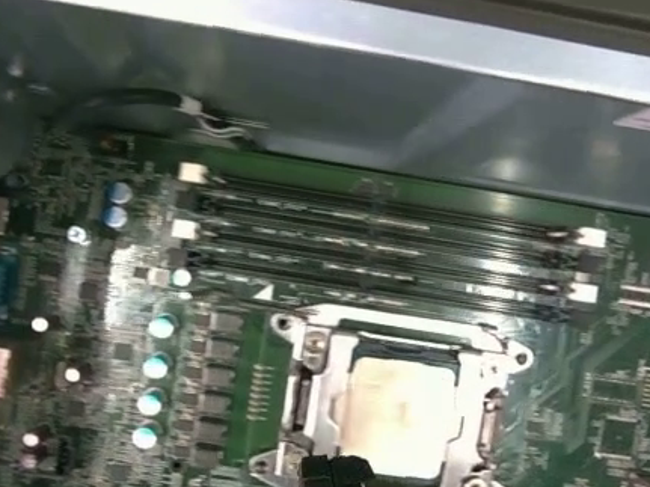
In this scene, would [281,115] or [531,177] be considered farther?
[531,177]

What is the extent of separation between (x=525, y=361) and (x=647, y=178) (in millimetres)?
86

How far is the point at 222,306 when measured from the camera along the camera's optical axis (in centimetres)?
22.5

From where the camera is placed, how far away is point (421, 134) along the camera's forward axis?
17.4 centimetres

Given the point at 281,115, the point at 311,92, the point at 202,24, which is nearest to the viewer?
the point at 202,24

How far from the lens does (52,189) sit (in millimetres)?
220

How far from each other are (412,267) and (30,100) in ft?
0.472

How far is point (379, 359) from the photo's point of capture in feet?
0.734

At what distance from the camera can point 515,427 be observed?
0.237 metres

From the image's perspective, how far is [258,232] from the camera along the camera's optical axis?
226 mm

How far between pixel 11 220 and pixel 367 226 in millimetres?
133

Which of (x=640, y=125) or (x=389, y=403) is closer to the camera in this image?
(x=640, y=125)

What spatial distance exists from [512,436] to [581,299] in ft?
0.200

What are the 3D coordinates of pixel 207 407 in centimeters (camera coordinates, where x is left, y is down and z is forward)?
(4.4, 6.1, 21.9)

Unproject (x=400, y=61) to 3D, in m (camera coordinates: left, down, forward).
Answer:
(-0.010, -0.025, 0.084)

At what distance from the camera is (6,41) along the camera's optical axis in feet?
0.447

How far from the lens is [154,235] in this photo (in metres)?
0.224

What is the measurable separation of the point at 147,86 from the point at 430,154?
0.090 m

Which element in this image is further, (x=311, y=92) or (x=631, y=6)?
(x=311, y=92)

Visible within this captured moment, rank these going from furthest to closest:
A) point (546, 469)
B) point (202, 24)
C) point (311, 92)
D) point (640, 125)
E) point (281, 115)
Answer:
point (546, 469), point (281, 115), point (311, 92), point (640, 125), point (202, 24)

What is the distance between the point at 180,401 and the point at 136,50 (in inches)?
5.32

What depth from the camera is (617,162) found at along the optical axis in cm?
17.1

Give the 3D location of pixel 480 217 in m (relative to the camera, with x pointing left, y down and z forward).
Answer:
(-0.060, -0.010, 0.235)
